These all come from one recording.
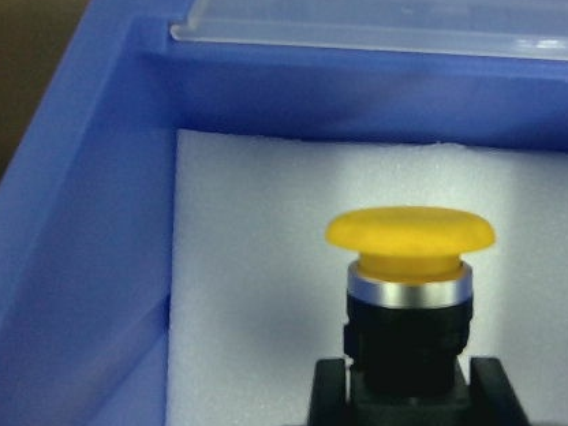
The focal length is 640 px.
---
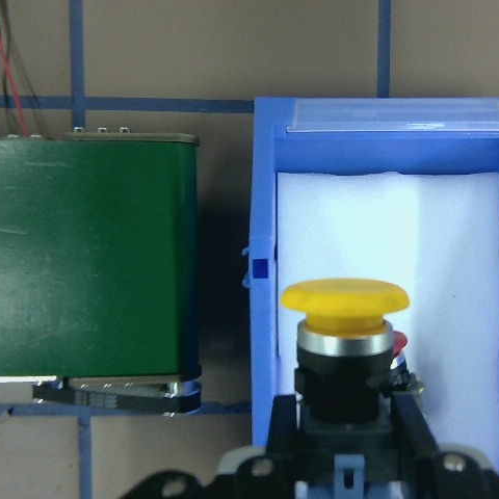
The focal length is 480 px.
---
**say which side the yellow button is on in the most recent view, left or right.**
right

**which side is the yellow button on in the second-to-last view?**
right

